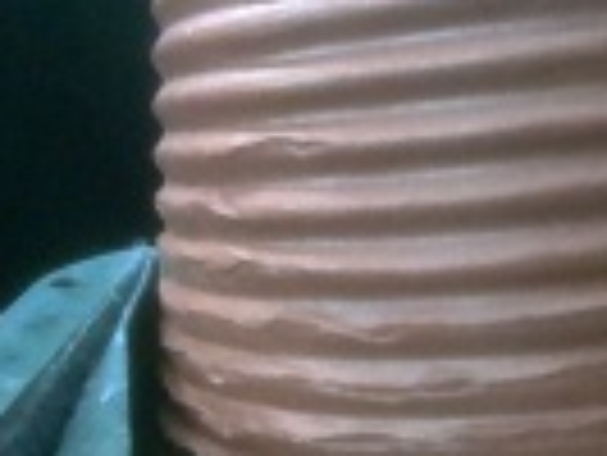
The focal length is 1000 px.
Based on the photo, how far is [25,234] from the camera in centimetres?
147.0

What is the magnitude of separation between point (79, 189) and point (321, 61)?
4.845 ft

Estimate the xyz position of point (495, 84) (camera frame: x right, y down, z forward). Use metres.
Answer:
(0.012, -0.009, 0.061)

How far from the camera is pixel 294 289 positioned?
0.224 ft

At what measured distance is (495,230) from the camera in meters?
0.06

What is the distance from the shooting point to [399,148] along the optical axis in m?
0.06

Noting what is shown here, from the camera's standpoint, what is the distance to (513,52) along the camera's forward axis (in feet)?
0.20

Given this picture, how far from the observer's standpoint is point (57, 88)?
149.1 cm

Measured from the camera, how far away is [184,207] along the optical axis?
0.252 feet

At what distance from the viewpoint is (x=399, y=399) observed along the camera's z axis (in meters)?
0.07

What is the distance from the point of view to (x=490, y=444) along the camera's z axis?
6.4 cm

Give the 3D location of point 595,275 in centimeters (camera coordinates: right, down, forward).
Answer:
(1.9, 0.3, 6.1)

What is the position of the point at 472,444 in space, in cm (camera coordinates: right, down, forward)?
(1.1, 1.4, 6.4)

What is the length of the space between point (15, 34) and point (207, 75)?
1.47 meters
